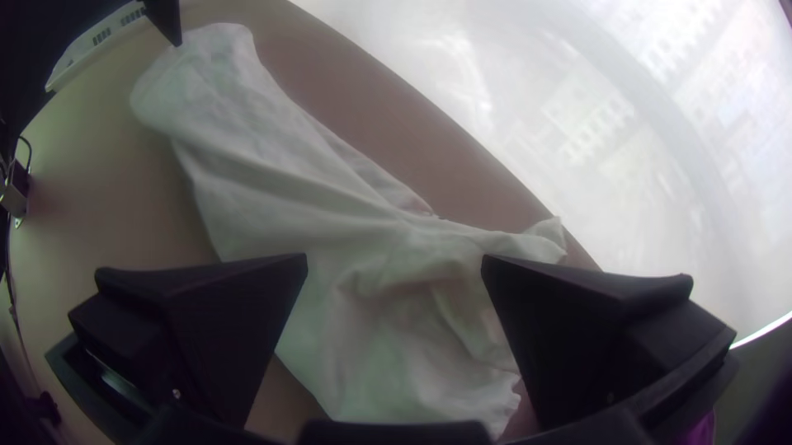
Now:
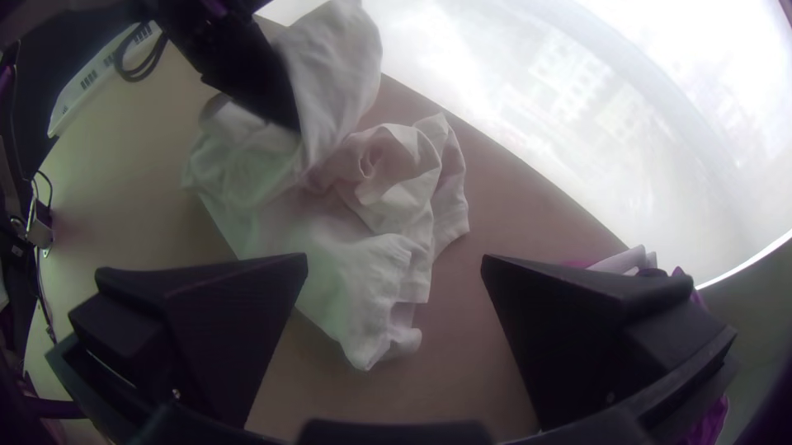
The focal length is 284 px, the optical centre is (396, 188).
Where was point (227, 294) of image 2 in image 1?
on the gripper
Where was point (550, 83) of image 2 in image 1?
[562, 125]
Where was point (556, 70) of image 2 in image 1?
[571, 113]
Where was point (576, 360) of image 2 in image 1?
on the gripper
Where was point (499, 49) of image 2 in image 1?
[515, 81]
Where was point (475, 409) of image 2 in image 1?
out of view
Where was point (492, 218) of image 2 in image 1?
hidden
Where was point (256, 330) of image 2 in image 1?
on the gripper
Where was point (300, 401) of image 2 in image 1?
out of view
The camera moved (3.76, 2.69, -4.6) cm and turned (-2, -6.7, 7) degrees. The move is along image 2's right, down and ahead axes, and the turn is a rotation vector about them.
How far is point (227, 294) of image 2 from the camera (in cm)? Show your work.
In image 1: it moves with the camera, so can't triangulate
Estimated depth ≈ 5.5 cm
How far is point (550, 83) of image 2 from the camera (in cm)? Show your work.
In image 1: (562, 125)
Lens distortion: too large to triangulate
Estimated depth ≈ 40.5 cm
